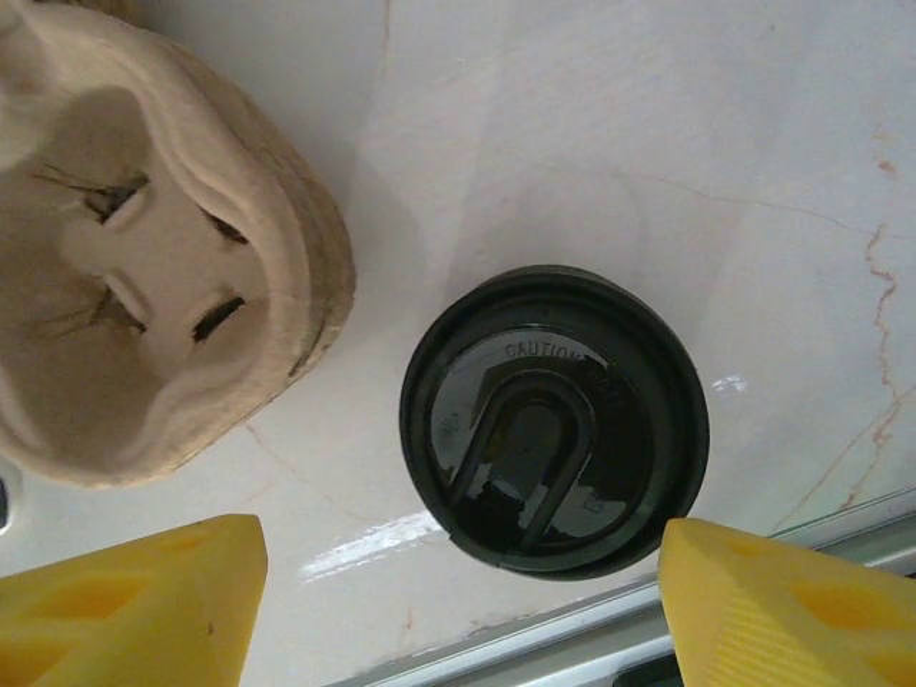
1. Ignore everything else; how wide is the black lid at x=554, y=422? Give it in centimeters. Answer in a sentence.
The black lid at x=554, y=422 has a width of 8.6 centimetres.
